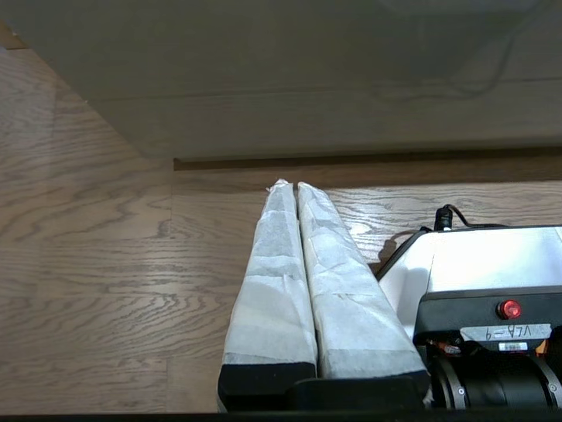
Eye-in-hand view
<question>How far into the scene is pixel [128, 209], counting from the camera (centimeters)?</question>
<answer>around 87.2 centimeters</answer>
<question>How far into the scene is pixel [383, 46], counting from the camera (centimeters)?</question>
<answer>around 45.9 centimeters</answer>
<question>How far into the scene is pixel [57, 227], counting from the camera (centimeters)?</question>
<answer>around 86.0 centimeters</answer>
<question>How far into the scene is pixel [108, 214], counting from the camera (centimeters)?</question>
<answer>around 86.8 centimeters</answer>
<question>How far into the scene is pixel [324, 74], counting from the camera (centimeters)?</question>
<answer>around 51.0 centimeters</answer>
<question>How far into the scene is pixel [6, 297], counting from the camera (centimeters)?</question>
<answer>around 82.3 centimeters</answer>
